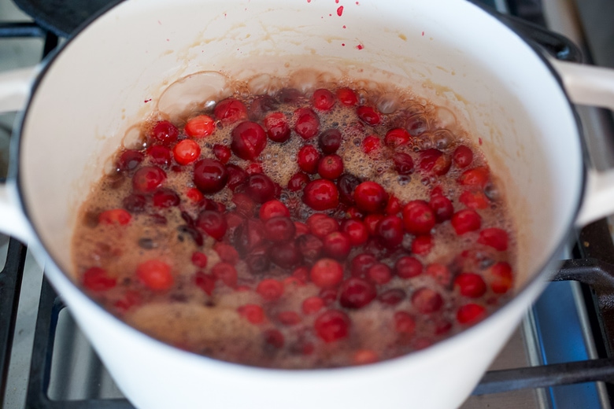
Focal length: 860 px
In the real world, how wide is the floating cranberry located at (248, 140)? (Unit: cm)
1.6 centimeters
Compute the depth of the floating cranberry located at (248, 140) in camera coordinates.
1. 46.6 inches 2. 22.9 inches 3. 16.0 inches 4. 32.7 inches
3
